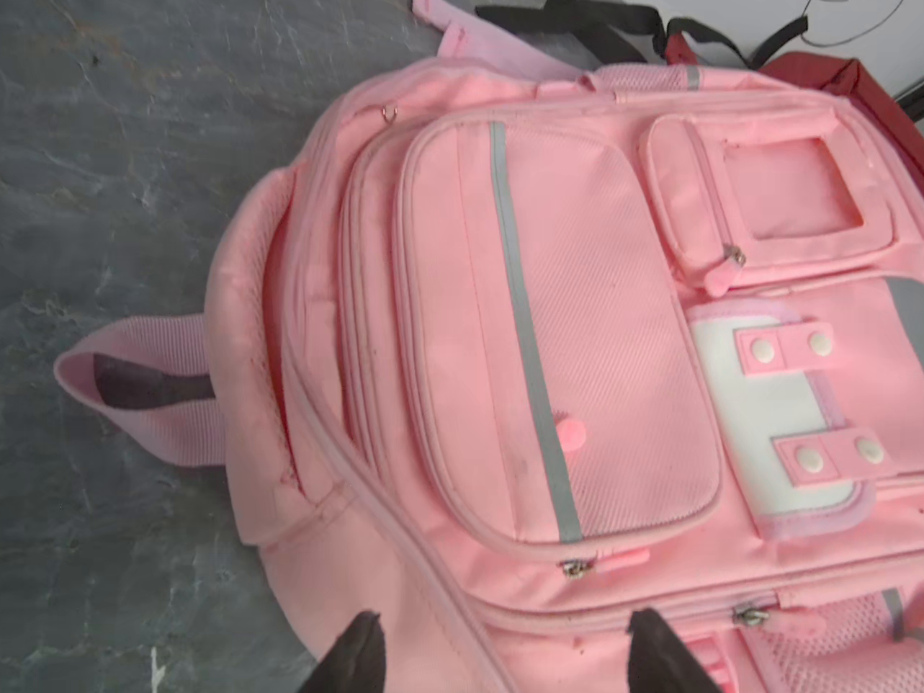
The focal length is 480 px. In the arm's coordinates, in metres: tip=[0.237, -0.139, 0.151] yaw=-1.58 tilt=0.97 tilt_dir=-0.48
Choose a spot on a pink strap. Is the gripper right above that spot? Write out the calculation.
Pink strap: pixel (179, 431)
Where the gripper would land: (371, 598)
Offset right in the image ≈ -0.063 m
Offset up in the image ≈ 0.054 m
Image right, in the arm's axes = (cos(yaw), sin(yaw)) = (cos(-1.58), sin(-1.58)) = (-0.009, -1.000)
Image up, in the arm's axes = (-sin(yaw), cos(yaw)) = (1.000, -0.009)
Move = offset right × image right + offset up × image up = -0.063 × (-0.009, -1.000) + 0.054 × (1.000, -0.009) = (0.055, 0.063) m
New position = tip + move = (0.237, -0.139) + (0.055, 0.063) = (0.292, -0.076) m
Length of the move = √(0.055² + 0.063²) = 0.084 m
Lined up (within 0.02 m)? 0.084 ≥ 0.02, so no
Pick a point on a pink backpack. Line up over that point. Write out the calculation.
Pink backpack: pixel (602, 353)
Where the gripper would land: (371, 598)
Offset right in the image ≈ 0.094 m
Offset up in the image ≈ 0.094 m
Image right, in the arm's axes = (cos(yaw), sin(yaw)) = (cos(-1.58), sin(-1.58)) = (-0.009, -1.000)
Image up, in the arm's axes = (-sin(yaw), cos(yaw)) = (1.000, -0.009)
Move = offset right × image right + offset up × image up = 0.094 × (-0.009, -1.000) + 0.094 × (1.000, -0.009) = (0.093, -0.095) m
New position = tip + move = (0.237, -0.139) + (0.093, -0.095) = (0.330, -0.234) m
Length of the move = √(0.093² + (-0.095)²) = 0.133 m
Lined up before moving (within 0.02 m)? 0.133 ≥ 0.02, so no
